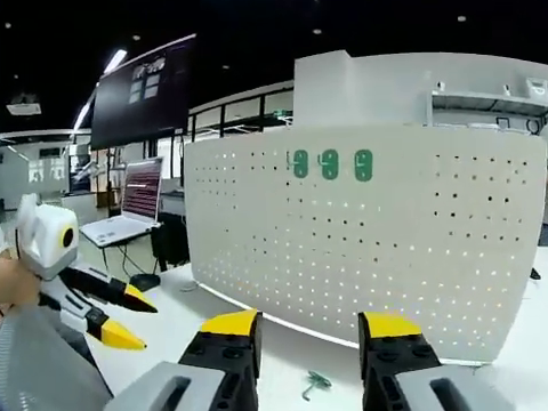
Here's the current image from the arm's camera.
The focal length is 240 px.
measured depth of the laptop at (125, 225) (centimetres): 80.9
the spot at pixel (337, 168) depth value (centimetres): 34.1
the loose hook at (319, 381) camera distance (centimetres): 28.3
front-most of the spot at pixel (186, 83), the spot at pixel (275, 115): spot at pixel (186, 83)
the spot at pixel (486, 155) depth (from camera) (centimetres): 21.0
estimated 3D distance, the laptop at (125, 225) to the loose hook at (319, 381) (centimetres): 84.7
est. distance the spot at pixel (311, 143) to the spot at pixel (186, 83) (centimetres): 53.3
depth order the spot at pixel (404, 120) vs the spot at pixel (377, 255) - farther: spot at pixel (404, 120)
